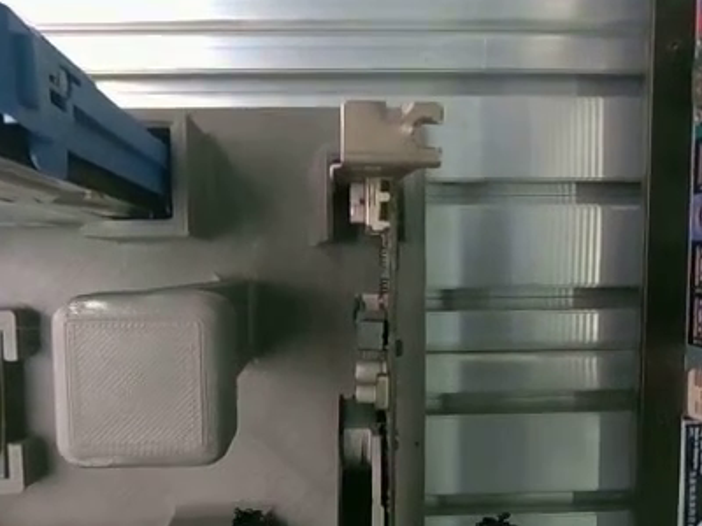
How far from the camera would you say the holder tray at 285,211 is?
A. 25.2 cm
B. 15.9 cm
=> A.
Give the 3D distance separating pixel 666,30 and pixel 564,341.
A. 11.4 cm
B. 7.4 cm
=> A.
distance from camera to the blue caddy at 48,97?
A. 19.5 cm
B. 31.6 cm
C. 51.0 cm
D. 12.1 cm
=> D.
